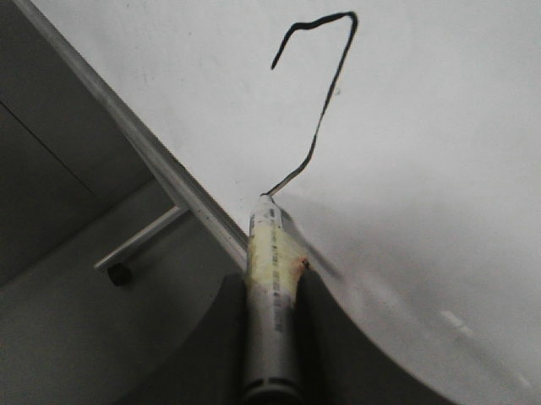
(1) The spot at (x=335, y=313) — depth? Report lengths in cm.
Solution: Approximately 9.1 cm.
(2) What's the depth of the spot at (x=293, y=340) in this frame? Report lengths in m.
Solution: It's 0.096 m away.
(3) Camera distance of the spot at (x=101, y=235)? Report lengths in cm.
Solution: Around 134.7 cm.
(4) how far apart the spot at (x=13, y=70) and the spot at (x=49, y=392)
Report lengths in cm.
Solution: Best guess: 82.8 cm.
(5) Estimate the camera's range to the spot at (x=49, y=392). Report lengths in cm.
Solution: Roughly 111.4 cm from the viewpoint.
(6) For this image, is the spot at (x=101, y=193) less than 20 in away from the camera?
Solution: no
